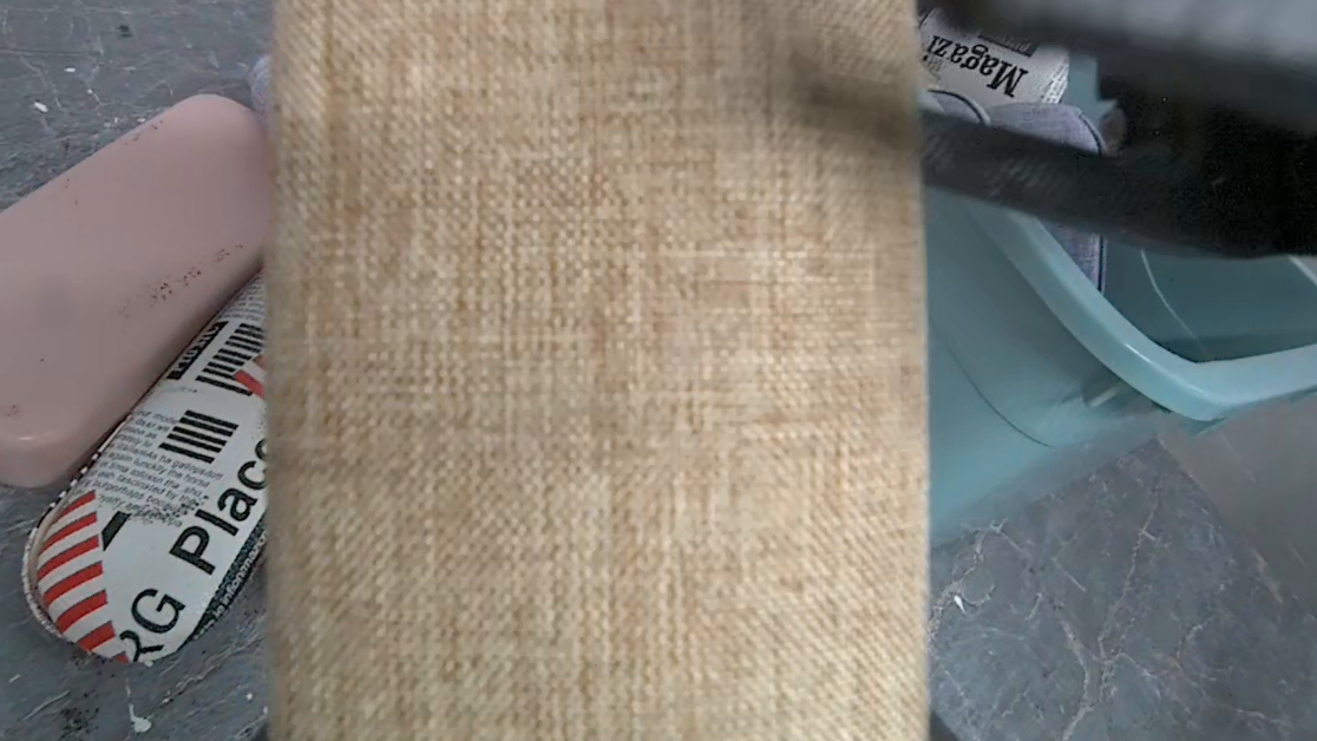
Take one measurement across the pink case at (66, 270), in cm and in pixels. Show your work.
Physical span ≈ 7.8 cm
Edge pixels: (21, 200), (144, 392)
Span in the image = √((144 − 21)² + (392 − 200)²) = 228 px
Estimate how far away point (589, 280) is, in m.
0.065
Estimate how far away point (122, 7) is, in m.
0.389
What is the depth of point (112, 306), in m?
0.258
